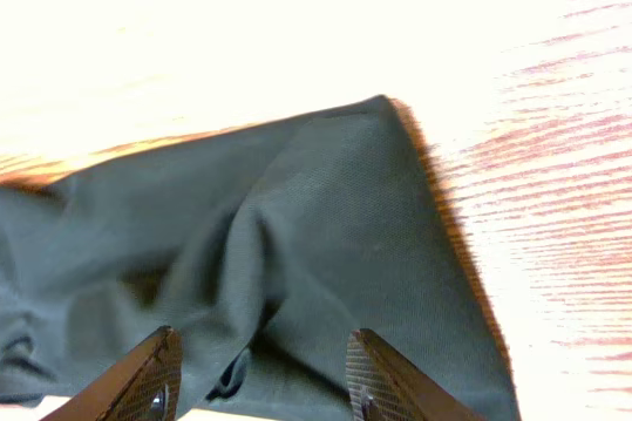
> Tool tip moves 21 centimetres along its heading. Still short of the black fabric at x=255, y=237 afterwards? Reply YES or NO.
NO.
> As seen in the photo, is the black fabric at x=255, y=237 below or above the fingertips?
Above.
